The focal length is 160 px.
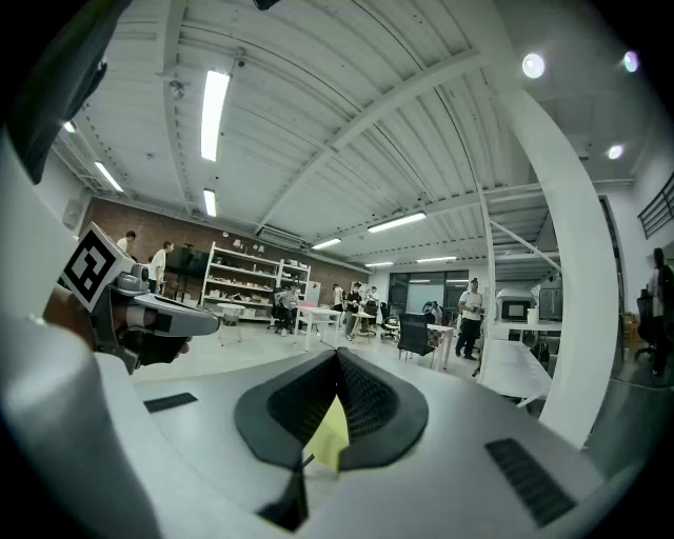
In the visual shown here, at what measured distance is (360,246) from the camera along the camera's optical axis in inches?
205.23

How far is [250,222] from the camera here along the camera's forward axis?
3969 millimetres

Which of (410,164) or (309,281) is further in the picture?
(309,281)

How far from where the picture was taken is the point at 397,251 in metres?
4.896

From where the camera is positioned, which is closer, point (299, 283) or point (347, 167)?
point (347, 167)

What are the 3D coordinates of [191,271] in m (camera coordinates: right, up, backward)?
(-3.977, -0.021, -3.411)

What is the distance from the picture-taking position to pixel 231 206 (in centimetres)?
329.0

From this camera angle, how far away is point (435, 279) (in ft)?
15.286

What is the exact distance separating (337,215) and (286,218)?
4.481 ft

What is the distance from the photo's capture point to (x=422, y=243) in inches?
164.21

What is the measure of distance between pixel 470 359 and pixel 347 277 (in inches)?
180.97

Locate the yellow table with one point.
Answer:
(329, 437)

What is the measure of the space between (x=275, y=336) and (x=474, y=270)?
5801mm

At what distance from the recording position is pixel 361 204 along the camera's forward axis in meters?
2.905

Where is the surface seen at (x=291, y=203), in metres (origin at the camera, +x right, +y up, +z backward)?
(-0.982, 1.402, -3.126)

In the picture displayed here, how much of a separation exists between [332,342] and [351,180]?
3297 mm

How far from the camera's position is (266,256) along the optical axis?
15.281ft

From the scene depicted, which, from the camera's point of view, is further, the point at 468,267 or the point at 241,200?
the point at 468,267
